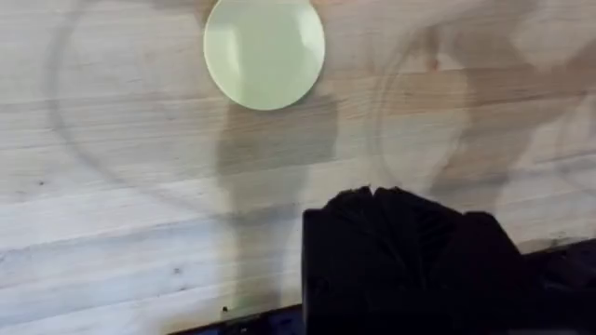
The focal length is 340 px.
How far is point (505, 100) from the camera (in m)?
0.41
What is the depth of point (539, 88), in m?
0.42
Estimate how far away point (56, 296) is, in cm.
36.5
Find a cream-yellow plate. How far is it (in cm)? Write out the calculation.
Pixel: (264, 33)
Opposite edges: (205, 55), (324, 55)
Size in pixels = 324 - 205 = 119 px
Physical size: about 11.4 cm
Distance from the camera = focal length * physical size / size in pixels = 340 * 11.4 / 119 = 32.6 cm
